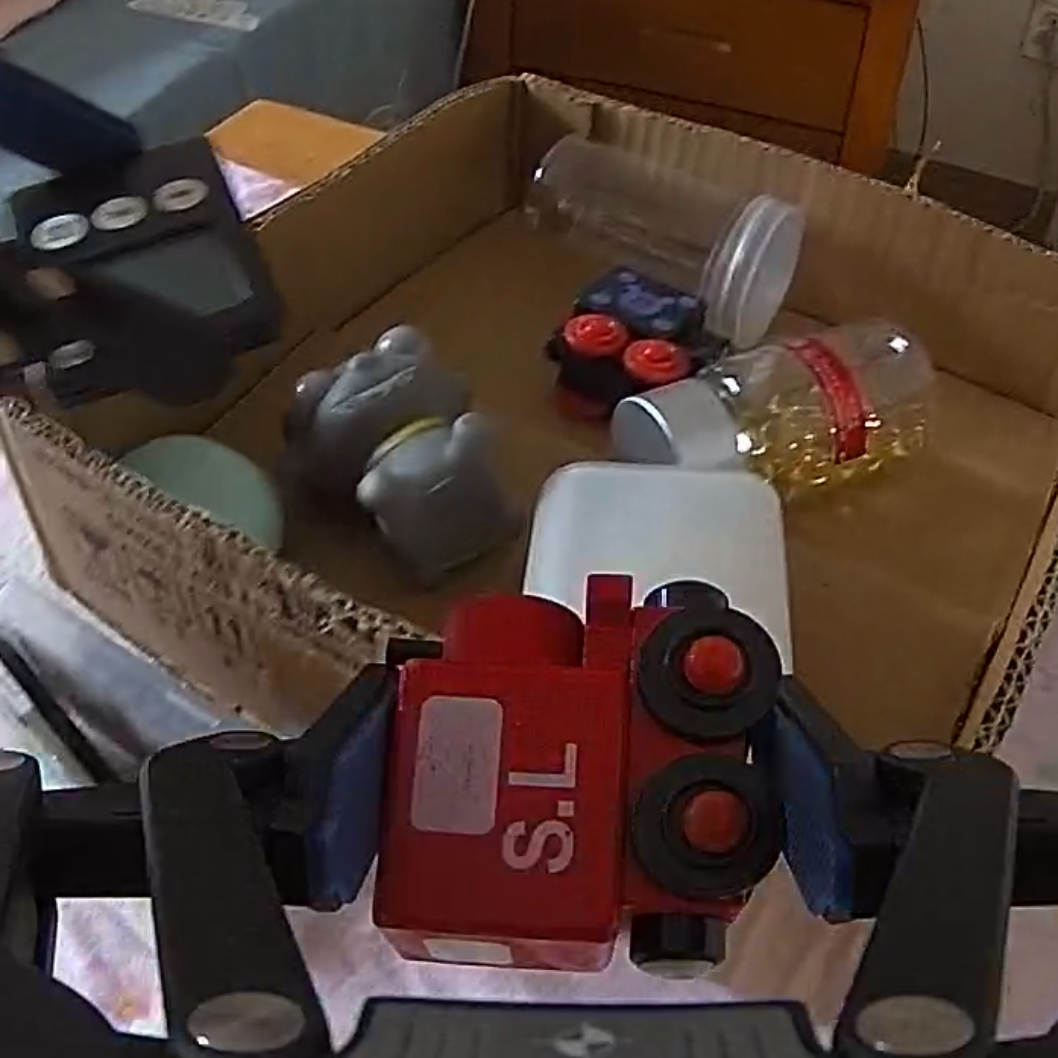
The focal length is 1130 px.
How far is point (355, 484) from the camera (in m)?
0.306
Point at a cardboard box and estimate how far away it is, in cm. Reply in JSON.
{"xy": [922, 574], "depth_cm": 31.9}
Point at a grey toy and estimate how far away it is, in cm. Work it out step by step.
Pixel: (381, 430)
Edges: (342, 363), (459, 565)
Apparent size = √((459 − 342)² + (565 − 363)²) = 233 px
Real size ≈ 6.3 cm
Depth = focal length × real size ÷ apparent size = 1130 × 6.3 ÷ 233 = 30.6 cm
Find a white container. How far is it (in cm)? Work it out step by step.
Pixel: (661, 527)
Edges: (538, 507), (786, 577)
Apparent size = √((786 − 538)² + (577 − 507)²) = 258 px
Real size ≈ 6.3 cm
Depth = focal length × real size ÷ apparent size = 1130 × 6.3 ÷ 258 = 27.6 cm
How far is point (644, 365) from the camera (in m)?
0.340
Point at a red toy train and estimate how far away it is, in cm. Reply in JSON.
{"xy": [576, 787], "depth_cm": 12.3}
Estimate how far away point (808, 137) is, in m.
1.161
